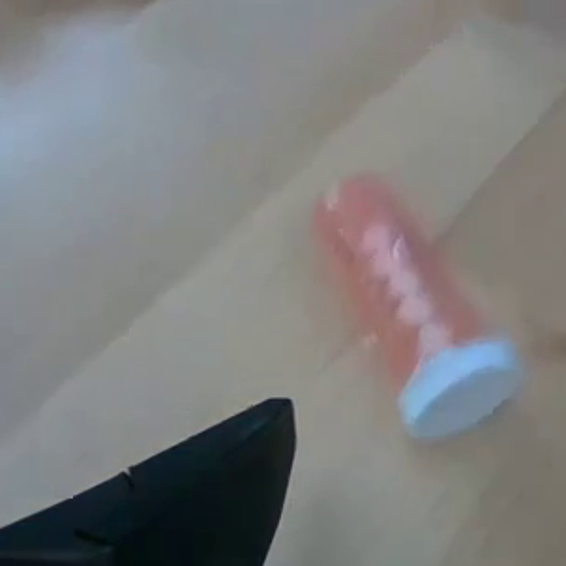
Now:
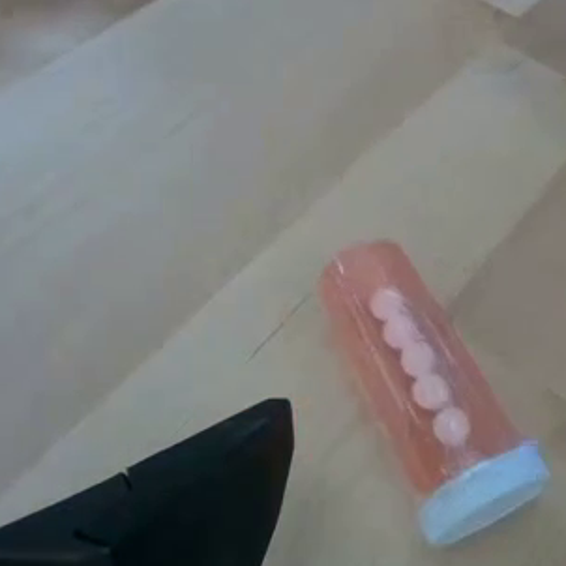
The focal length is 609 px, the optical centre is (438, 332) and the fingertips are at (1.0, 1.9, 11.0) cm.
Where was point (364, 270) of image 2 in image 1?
[356, 210]
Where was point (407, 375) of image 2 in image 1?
[394, 298]
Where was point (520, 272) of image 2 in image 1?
[503, 207]
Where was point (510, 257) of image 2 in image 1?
[494, 195]
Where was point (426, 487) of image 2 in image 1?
[404, 377]
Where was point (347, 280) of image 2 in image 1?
[341, 218]
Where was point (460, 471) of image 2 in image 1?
[430, 358]
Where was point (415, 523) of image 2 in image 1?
[397, 412]
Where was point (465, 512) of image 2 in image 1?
[436, 393]
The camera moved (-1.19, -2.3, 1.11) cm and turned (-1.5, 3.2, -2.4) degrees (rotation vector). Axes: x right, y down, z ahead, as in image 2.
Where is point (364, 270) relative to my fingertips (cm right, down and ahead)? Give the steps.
In image 1: (356, 210)
Lens distortion: small
Without the rotation = (356, 210) rotated by (1.5, -3.2, 2.4) degrees = (326, 188)
Parallax in y = 188 - 270 = -82 px
Pixels from centre = 188 - 332 = -144 px
Depth = (focal length * move down - pixels from centre * move ahead) / parallax = (609 * (-2.3) - (-144) * 1.11) / (-82) = (-1400.7 - (-159.84)) / (-82) = -1240.86 / (-82) = 15.1 cm
Right of the camera = (x - centre x) * depth / focal length = (364 - 438) * 15.1 / 609 = -1.8 cm
Down from the camera = (y - centre y) * depth / focal length = (270 - 332) * 15.1 / 609 = -1.5 cm
From the fingertips = (right, down, depth) - fingertips = (-1.8, -1.5, 15.1) - (1.0, 1.9, 11.0) = (-2.8, -3.4, 4.1) cm
Between the fingers? no
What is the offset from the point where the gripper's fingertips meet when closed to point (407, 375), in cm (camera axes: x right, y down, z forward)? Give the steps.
In image 1: (394, 298)
Lens distortion: small
Without the rotation = (394, 298) rotated by (1.5, -3.2, 2.4) degrees = (361, 279)
Parallax in y = 279 - 375 = -96 px
Pixels from centre = 279 - 332 = -53 px
Depth = (focal length * move down - pixels from centre * move ahead) / parallax = (609 * (-2.3) - (-53) * 1.11) / (-96) = (-1400.7 - (-58.83)) / (-96) = -1341.87 / (-96) = 14.0 cm
Right of the camera = (x - centre x) * depth / focal length = (407 - 438) * 14.0 / 609 = -0.7 cm
Down from the camera = (y - centre y) * depth / focal length = (375 - 332) * 14.0 / 609 = 1.0 cm
From the fingertips = (right, down, depth) - fingertips = (-0.7, 1.0, 14.0) - (1.0, 1.9, 11.0) = (-1.7, -0.9, 3.0) cm
Between the fingers? no
